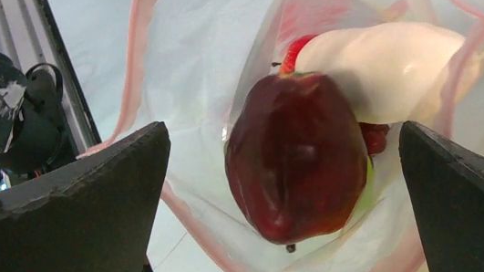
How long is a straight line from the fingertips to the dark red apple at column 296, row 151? about 26 mm
